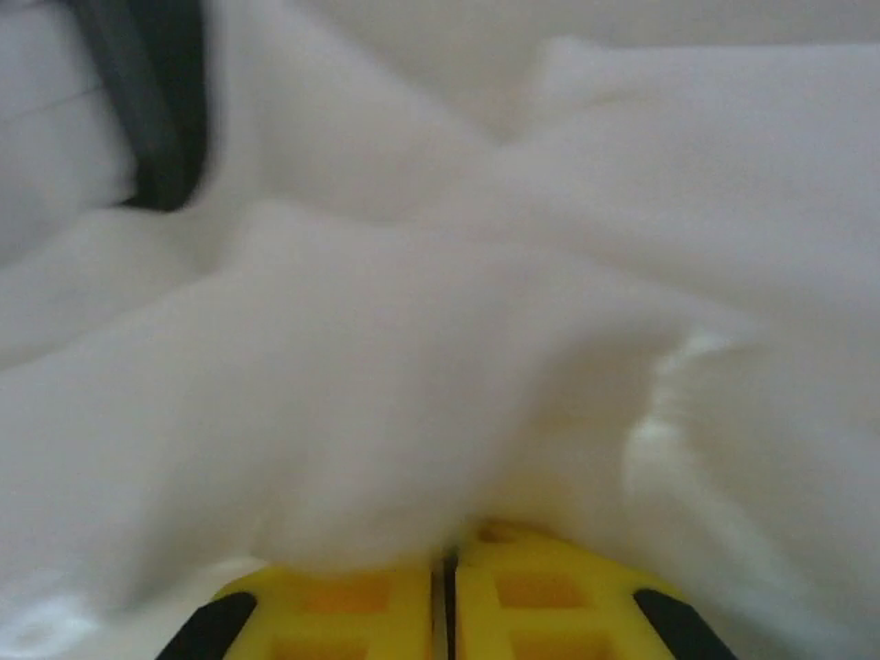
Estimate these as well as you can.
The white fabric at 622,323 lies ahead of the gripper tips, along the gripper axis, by 0.6 cm.
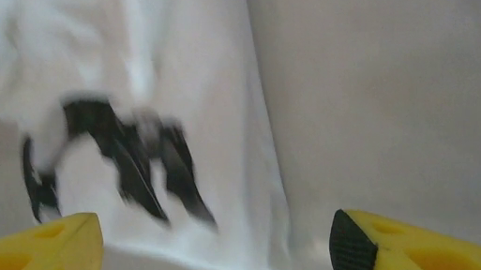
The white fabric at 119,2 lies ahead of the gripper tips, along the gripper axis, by 16.8 cm.
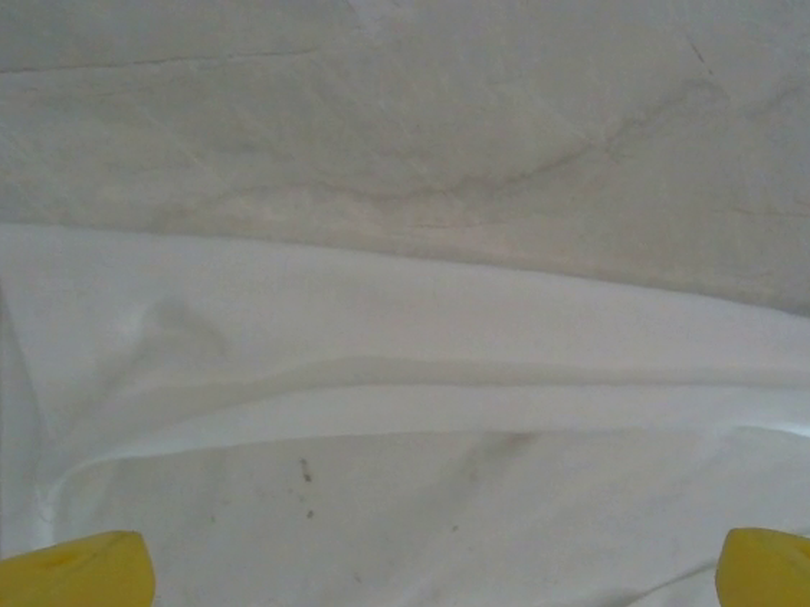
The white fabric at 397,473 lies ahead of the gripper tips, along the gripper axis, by 11.0 cm.
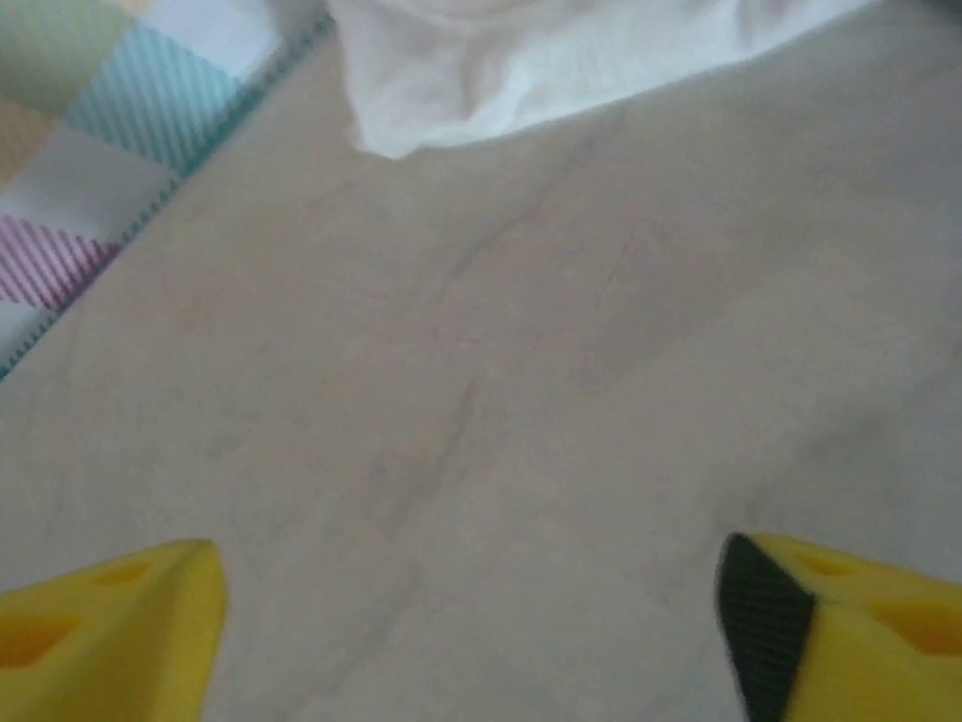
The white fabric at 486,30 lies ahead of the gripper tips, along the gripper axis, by 28.6 cm.
